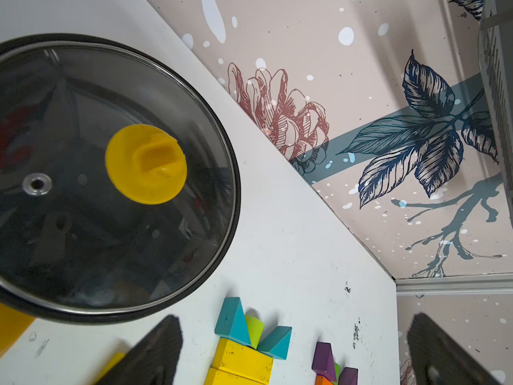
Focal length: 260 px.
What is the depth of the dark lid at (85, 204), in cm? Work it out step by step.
True size ≈ 15.7 cm
Opposite edges: (82, 37), (88, 321)
Size in pixels = √((88 - 82)² + (321 - 37)²) = 284 px
Depth = focal length · true size / size in pixels = 260 · 15.7 / 284 = 14.4 cm
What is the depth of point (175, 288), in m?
0.172
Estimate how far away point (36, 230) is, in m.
0.123
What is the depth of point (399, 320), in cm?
87.3
